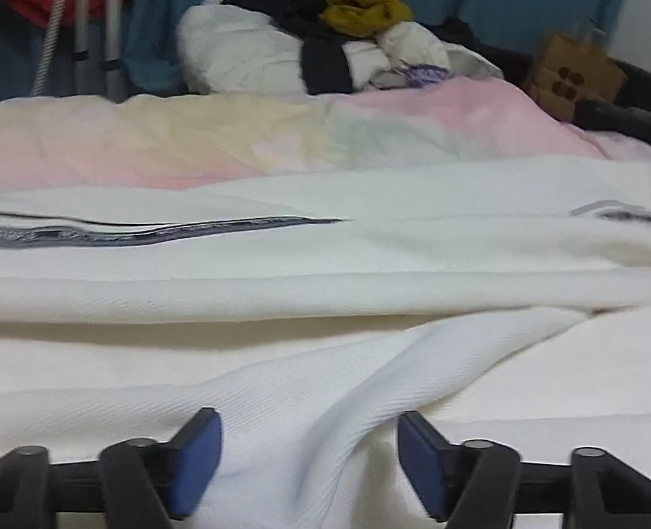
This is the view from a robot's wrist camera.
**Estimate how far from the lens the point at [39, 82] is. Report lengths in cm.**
109.2 centimeters.

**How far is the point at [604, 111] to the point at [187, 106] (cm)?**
107.2 centimeters.

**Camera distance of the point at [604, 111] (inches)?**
44.4 inches.

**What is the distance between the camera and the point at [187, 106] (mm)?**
535 millimeters.

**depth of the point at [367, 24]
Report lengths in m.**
1.146 meters.

